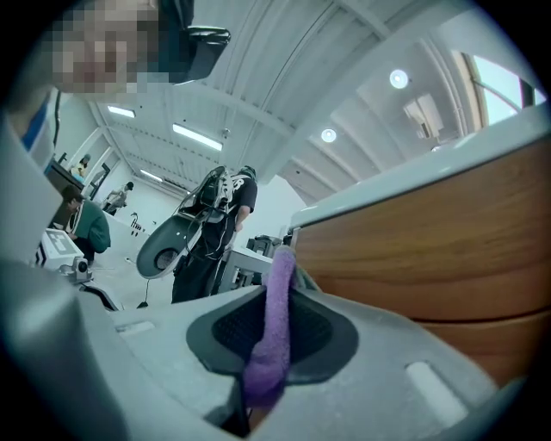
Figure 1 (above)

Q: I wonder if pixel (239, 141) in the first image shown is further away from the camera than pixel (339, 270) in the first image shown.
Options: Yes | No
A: Yes
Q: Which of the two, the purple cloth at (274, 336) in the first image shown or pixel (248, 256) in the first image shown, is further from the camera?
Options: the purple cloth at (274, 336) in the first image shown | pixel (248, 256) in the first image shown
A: pixel (248, 256) in the first image shown
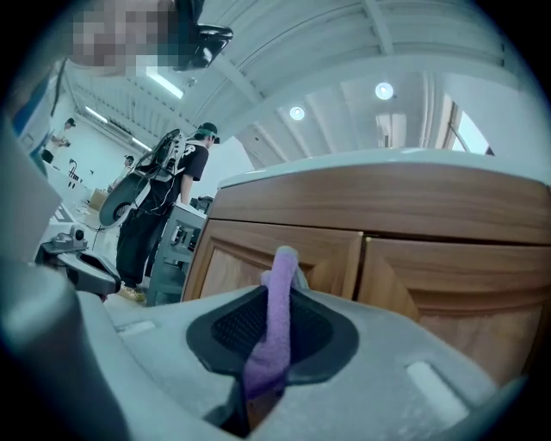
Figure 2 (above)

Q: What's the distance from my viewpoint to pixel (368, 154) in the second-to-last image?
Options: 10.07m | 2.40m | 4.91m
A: 4.91m
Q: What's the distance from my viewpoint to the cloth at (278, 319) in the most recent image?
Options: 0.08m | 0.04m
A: 0.08m
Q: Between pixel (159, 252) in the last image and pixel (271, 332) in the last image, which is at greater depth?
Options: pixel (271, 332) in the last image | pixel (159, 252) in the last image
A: pixel (159, 252) in the last image
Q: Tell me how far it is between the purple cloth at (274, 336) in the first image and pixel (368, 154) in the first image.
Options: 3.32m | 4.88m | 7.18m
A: 7.18m
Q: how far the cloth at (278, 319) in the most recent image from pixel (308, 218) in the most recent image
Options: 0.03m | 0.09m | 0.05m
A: 0.09m
